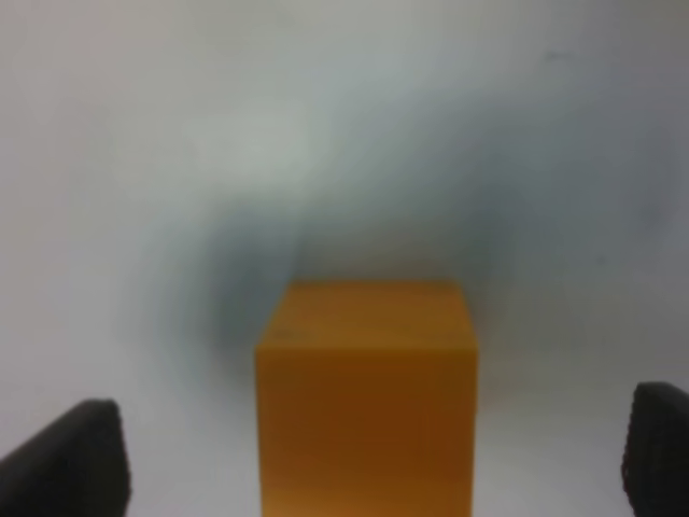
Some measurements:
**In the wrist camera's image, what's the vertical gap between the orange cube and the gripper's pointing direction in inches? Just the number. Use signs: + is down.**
-0.3

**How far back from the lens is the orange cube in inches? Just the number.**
4.5

